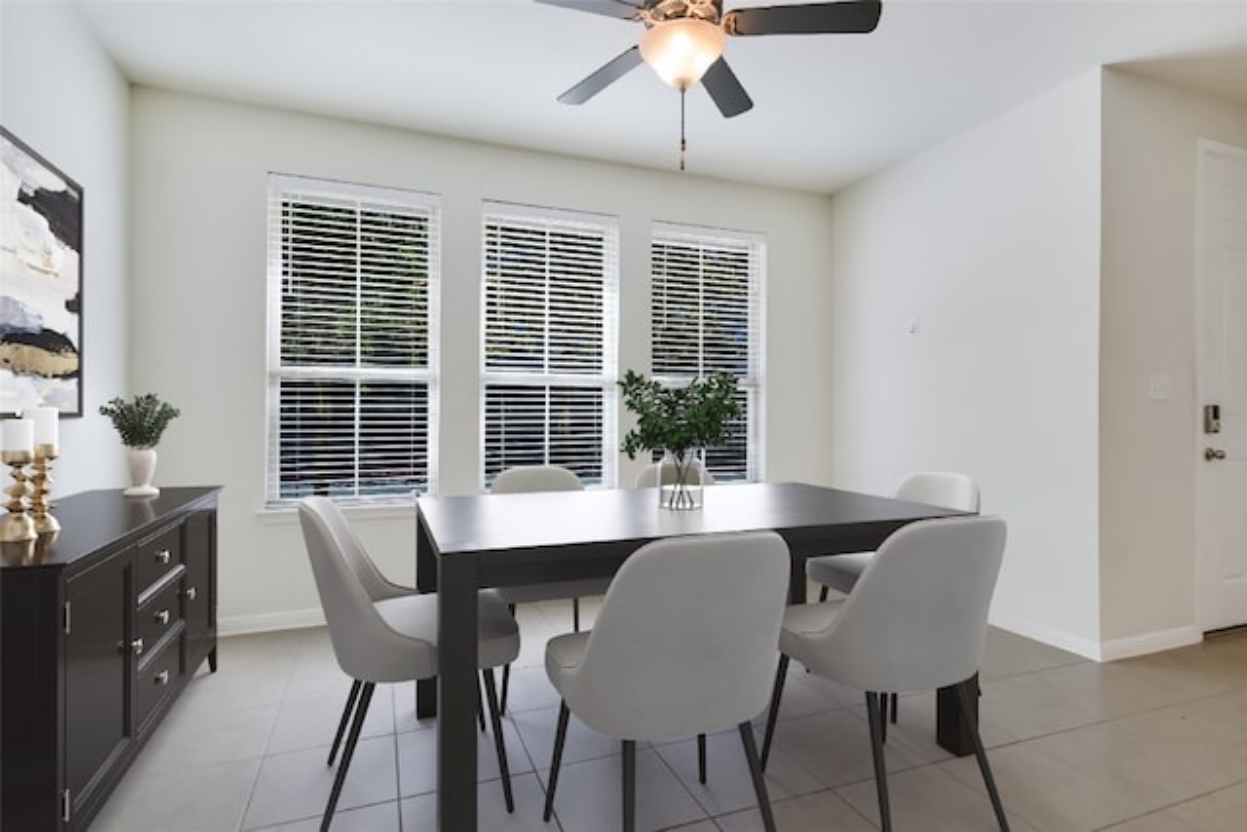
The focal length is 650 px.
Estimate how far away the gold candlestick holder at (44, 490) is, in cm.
190.9
